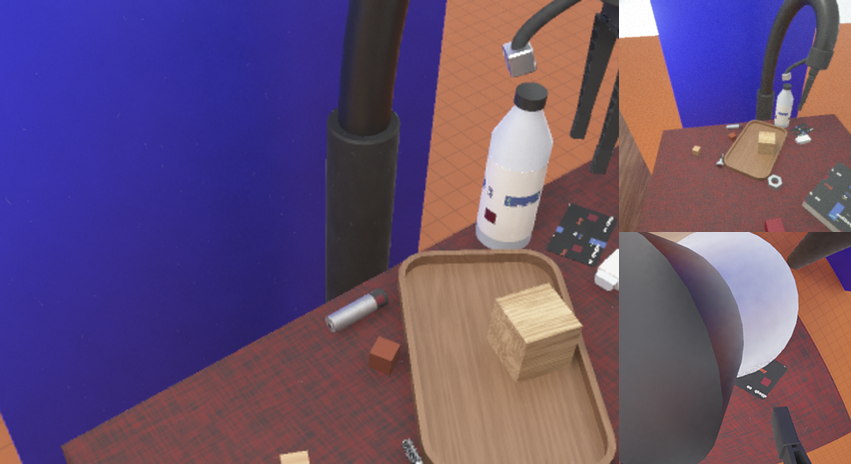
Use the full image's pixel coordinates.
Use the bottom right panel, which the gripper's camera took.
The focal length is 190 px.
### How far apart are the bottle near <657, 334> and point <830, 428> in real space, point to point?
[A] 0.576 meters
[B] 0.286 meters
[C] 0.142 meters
[B] 0.286 meters

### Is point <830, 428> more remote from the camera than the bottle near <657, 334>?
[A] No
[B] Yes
[B] Yes

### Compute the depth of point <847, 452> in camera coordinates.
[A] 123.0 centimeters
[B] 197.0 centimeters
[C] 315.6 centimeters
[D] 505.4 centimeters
[A] 123.0 centimeters

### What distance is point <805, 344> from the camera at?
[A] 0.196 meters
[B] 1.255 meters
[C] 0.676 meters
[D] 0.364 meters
[A] 0.196 meters

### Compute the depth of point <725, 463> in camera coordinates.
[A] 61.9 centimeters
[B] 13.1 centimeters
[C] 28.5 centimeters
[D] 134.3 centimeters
[C] 28.5 centimeters

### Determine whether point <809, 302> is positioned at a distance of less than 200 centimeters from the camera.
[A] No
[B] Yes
[B] Yes

